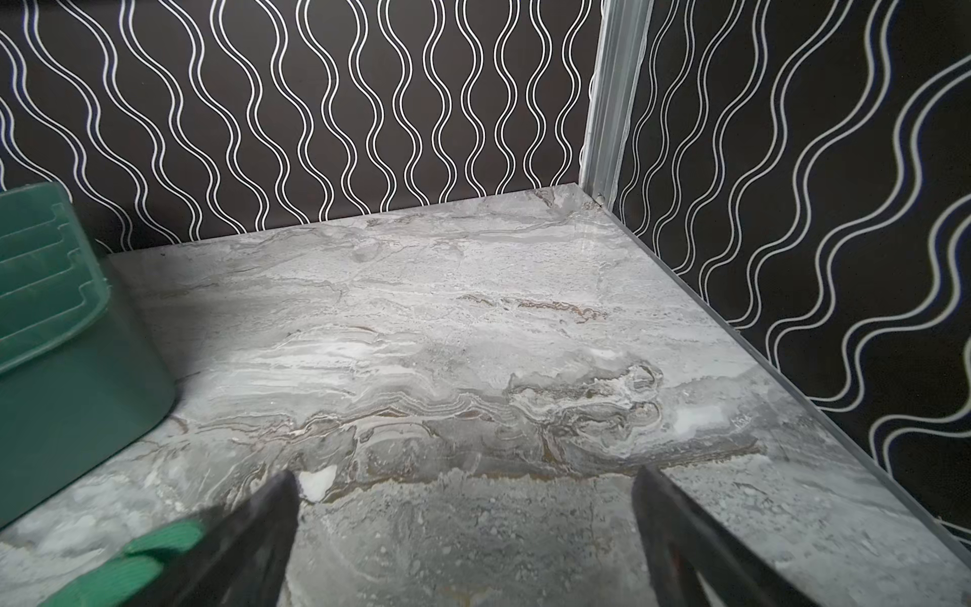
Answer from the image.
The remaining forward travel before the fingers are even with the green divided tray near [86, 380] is 83 millimetres.
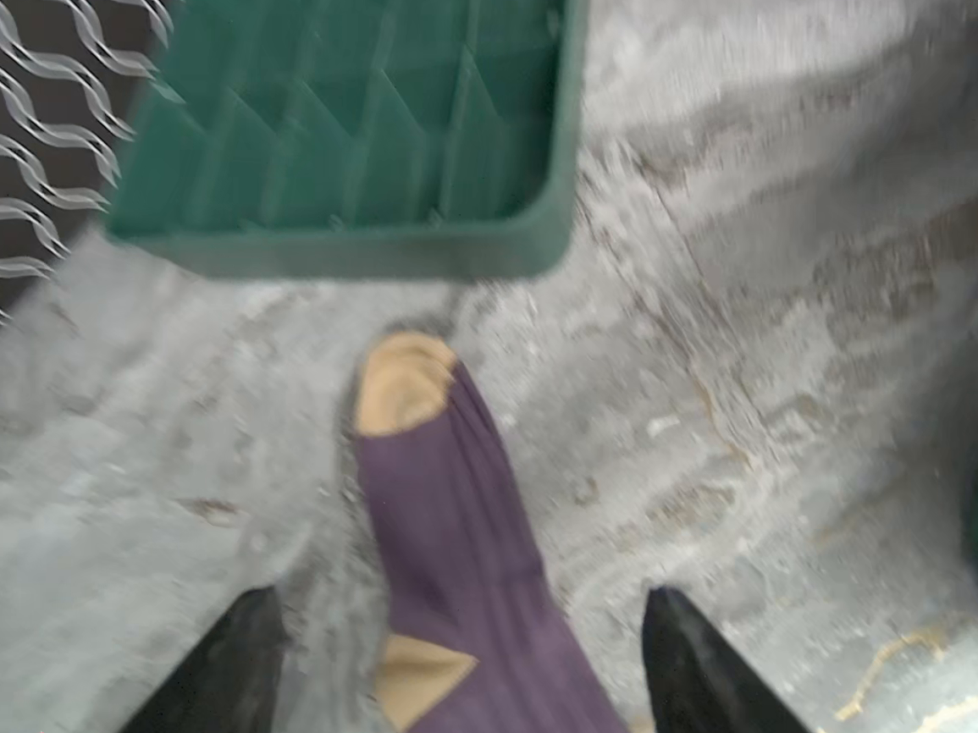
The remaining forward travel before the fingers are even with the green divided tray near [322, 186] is 303 millimetres.
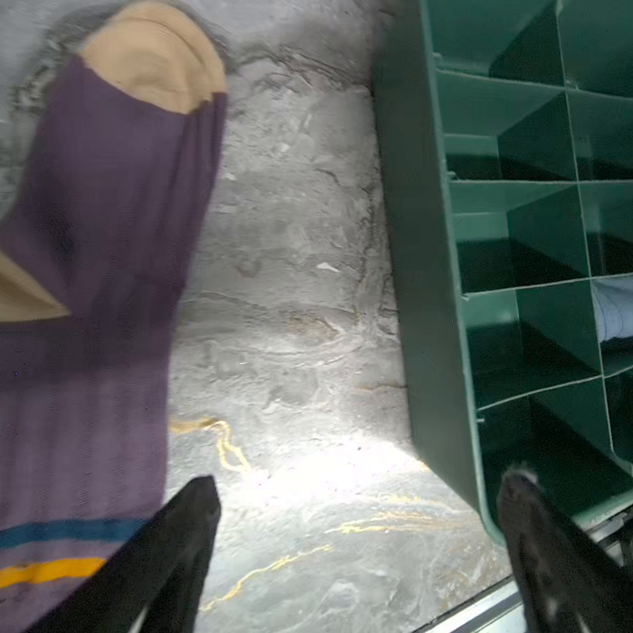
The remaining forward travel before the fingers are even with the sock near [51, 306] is 104 millimetres.
